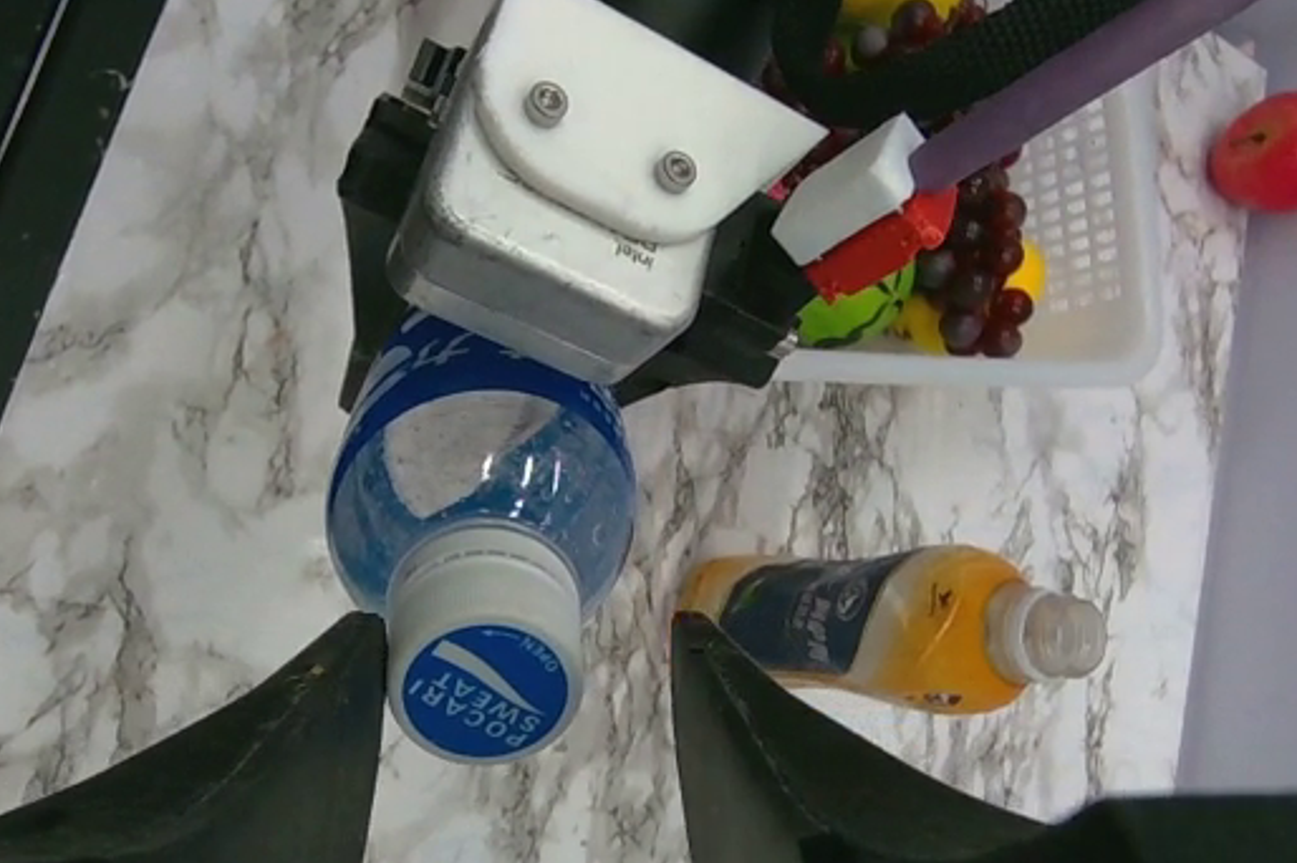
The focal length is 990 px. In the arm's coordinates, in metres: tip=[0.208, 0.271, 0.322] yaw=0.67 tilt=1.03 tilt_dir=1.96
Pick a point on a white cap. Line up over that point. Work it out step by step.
White cap: at (485, 604)
Where the gripper would land: (526, 638)
Error right in the image ≈ -0.008 m
Error up in the image ≈ 0.005 m
Image right, in the arm's axes = (cos(yaw), sin(yaw)) = (cos(0.67), sin(0.67)) = (0.784, 0.621)
Image up, in the arm's axes = (-sin(yaw), cos(yaw)) = (-0.621, 0.784)
Move = error right * image right + error up * image up = -0.008 * (0.784, 0.621) + 0.005 * (-0.621, 0.784) = (-0.009, -0.001) m
Target = tip + move = (0.208, 0.271) + (-0.009, -0.001) = (0.199, 0.270) m
Length of the move = sqrt((-0.009)^2 + (-0.001)^2) = 0.009 m
Lined up already (within 0.02 m)? 0.009 < 0.02, so yes
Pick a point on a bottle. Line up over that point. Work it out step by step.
Bottle: at (478, 508)
Where the gripper would land: (526, 638)
Error right in the image ≈ -0.001 m
Error up in the image ≈ 0.021 m
Image right, in the arm's axes = (cos(yaw), sin(yaw)) = (cos(0.67), sin(0.67)) = (0.784, 0.621)
Image up, in the arm's axes = (-sin(yaw), cos(yaw)) = (-0.621, 0.784)
Move = error right * image right + error up * image up = -0.001 * (0.784, 0.621) + 0.021 * (-0.621, 0.784) = (-0.014, 0.016) m
Target = tip + move = (0.208, 0.271) + (-0.014, 0.016) = (0.194, 0.287) m
Length of the move = sqrt((-0.014)^2 + 0.016^2) = 0.021 m
Lined up already (within 0.02 m)? 0.021 >= 0.02, so no
